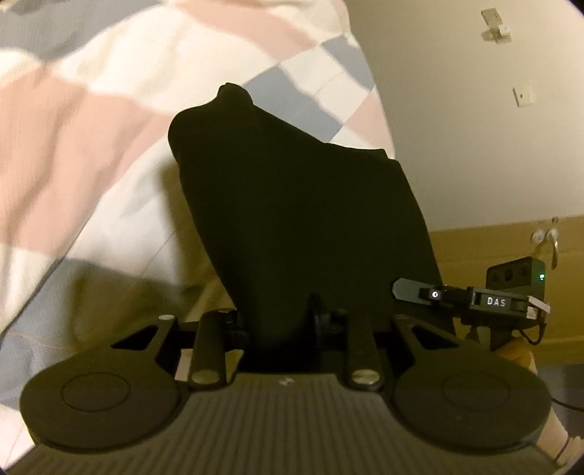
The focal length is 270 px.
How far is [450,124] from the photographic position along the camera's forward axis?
1.063m

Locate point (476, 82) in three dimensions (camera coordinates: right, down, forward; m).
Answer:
(0.878, -0.727, 0.886)

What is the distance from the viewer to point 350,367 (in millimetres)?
67

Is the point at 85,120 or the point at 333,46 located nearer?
the point at 85,120

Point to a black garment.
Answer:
[299, 219]

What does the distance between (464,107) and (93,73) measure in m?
1.386

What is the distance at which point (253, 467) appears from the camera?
0.035 meters

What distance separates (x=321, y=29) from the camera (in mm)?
360

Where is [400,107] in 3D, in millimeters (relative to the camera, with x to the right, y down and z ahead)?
(575, -663, 1189)

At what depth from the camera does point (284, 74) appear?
285mm

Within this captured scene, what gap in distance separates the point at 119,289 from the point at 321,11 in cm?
49.6

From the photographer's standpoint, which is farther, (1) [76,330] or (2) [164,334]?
(1) [76,330]

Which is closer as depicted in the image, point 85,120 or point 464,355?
point 464,355

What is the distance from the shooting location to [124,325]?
6.23 inches

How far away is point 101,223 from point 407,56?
56.94 inches

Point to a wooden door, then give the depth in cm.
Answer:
[474, 254], 93.7 cm

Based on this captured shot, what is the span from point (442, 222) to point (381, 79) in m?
0.815

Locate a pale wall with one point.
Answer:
[475,146]

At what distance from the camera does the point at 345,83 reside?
1.289 feet

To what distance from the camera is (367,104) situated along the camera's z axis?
0.441m
